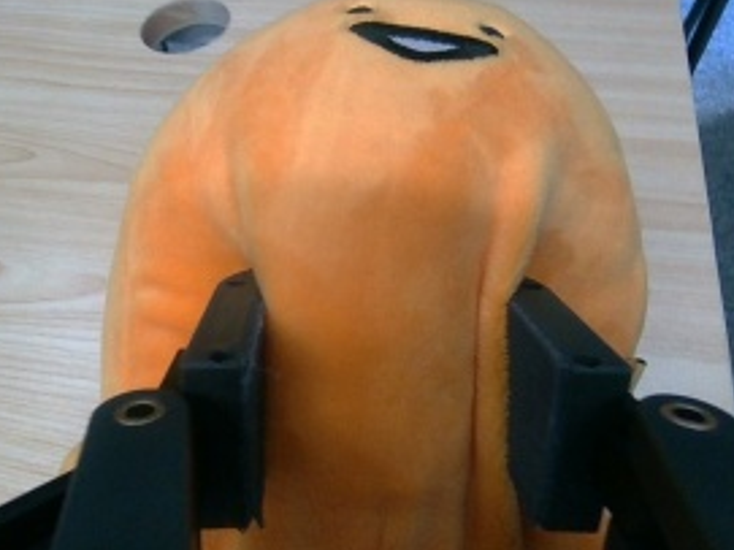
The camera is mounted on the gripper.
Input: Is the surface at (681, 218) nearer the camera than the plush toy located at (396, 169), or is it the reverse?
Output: the plush toy located at (396, 169)
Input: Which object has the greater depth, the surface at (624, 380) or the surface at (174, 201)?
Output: the surface at (174, 201)
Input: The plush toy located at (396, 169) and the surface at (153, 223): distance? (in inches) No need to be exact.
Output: about 2 inches
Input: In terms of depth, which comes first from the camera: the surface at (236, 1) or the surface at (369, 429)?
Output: the surface at (369, 429)
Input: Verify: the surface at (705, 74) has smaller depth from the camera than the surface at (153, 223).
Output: no
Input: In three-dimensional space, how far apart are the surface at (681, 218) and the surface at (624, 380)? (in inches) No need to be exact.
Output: about 7 inches
